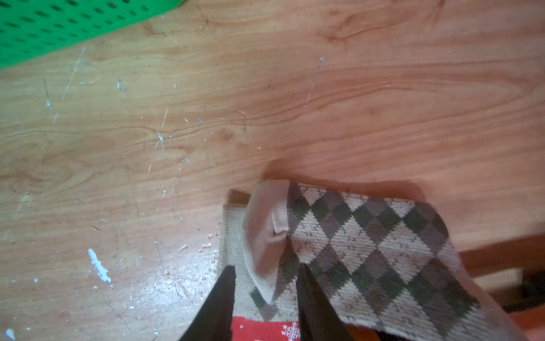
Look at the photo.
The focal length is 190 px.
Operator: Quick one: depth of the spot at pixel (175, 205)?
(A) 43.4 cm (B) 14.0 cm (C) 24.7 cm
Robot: B
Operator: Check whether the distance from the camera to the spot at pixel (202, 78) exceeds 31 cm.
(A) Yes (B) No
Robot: B
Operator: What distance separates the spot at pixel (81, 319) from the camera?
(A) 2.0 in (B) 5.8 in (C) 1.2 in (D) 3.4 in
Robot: B
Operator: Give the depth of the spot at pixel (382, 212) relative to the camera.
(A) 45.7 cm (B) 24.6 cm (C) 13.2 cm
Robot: C
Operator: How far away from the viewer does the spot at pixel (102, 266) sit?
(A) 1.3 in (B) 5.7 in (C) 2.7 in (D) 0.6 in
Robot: B
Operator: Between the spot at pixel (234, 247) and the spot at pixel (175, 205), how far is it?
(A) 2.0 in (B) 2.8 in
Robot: A
